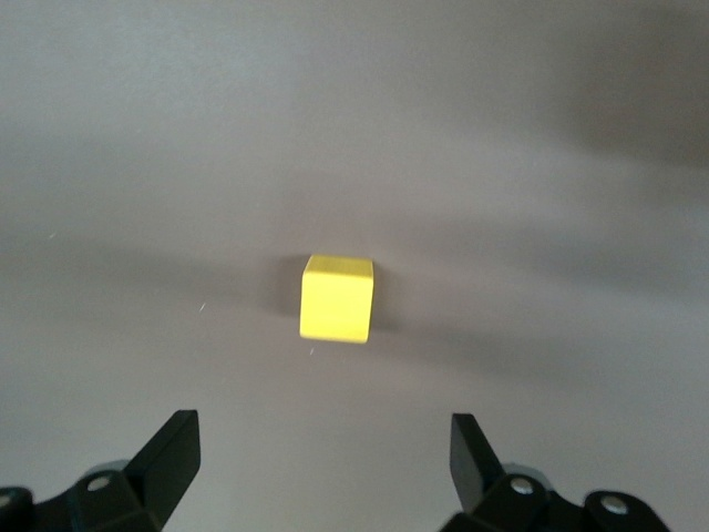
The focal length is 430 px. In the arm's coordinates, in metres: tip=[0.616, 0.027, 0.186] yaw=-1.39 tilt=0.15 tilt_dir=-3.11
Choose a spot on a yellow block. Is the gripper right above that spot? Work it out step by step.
Yellow block: pixel (338, 283)
Going straight down, the gripper lands at: (344, 297)
Offset right in the image: about -0.004 m
Offset up in the image: about 0.011 m
Image right, in the arm's axes = (cos(yaw), sin(yaw)) = (cos(-1.39), sin(-1.39)) = (0.180, -0.984)
Image up, in the arm's axes = (-sin(yaw), cos(yaw)) = (0.984, 0.180)
Move = offset right * image right + offset up * image up = -0.004 * (0.180, -0.984) + 0.011 * (0.984, 0.180) = (0.010, 0.006) m
Goal = tip + move = (0.616, 0.027) + (0.010, 0.006) = (0.626, 0.033) m
Length of the move = sqrt(0.010^2 + 0.006^2) = 0.012 m
Lined up (within 0.02 m)? 0.012 < 0.02, so yes
